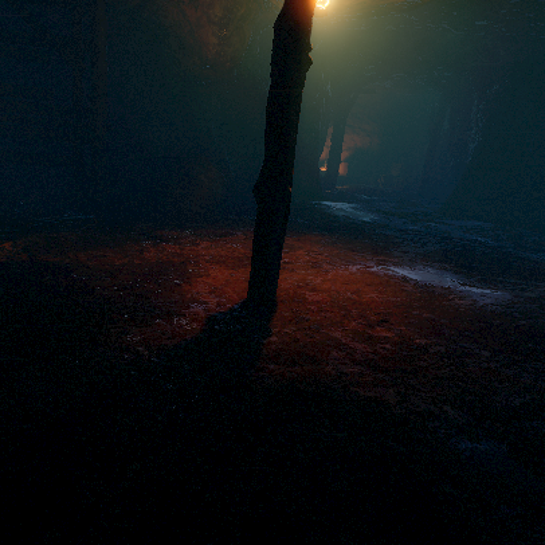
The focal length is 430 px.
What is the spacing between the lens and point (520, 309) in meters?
6.16

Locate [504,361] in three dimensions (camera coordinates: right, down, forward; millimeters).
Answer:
(2338, 923, 4757)

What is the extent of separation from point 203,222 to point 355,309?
515 cm

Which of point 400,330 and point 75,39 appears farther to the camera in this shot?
point 75,39

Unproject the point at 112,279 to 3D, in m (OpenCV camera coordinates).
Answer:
(-2.15, 0.09, 5.48)

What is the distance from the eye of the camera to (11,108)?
8.39m

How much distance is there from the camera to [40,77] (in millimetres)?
9892

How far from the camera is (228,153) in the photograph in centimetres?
1250

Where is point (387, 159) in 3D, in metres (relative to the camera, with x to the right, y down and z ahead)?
(5.81, -5.93, 23.70)

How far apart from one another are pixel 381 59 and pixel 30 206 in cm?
1133

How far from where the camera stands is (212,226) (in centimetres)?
943

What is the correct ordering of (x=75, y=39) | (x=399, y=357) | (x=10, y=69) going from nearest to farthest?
(x=399, y=357) < (x=75, y=39) < (x=10, y=69)

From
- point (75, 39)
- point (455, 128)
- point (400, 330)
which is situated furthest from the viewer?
point (455, 128)

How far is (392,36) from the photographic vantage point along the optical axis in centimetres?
1347

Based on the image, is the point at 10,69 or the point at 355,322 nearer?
the point at 355,322

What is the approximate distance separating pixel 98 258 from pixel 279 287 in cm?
279

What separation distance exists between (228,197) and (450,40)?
26.1 ft

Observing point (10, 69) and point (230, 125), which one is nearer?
point (10, 69)

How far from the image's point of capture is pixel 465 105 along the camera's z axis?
16.7 m

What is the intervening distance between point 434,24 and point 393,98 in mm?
10168

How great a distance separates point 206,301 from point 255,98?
8635 millimetres

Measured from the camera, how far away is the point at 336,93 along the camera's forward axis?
681 inches

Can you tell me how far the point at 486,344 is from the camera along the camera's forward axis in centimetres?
512
